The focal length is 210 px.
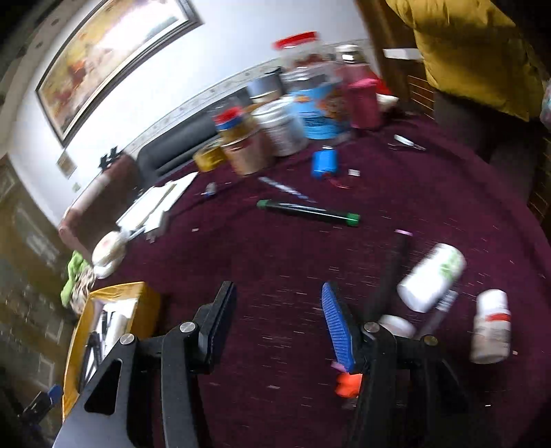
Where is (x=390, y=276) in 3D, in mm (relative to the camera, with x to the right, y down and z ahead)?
(100, 39, 166)

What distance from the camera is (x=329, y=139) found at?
1.165 feet

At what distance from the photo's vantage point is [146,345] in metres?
0.07

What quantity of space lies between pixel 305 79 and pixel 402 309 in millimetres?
352

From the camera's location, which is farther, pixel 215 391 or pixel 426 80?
pixel 426 80

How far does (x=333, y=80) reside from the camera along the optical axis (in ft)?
0.92

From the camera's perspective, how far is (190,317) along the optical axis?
0.23 m

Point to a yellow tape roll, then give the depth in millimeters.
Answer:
(206, 156), 506 millimeters

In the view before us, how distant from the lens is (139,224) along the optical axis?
1.553ft

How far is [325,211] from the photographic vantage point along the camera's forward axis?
0.821 ft

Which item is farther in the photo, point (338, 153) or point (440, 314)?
point (338, 153)

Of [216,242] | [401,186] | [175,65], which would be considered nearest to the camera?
[401,186]

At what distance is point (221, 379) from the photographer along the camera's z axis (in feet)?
0.54

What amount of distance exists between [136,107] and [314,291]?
1961mm

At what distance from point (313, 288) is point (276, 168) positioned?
0.26m

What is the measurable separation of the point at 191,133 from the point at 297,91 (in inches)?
49.83

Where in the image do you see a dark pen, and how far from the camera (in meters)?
(392, 272), 0.167 meters

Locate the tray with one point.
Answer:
(137, 292)

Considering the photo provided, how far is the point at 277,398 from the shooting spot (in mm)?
137

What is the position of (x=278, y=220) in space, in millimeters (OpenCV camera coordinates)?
(2, -17, 287)
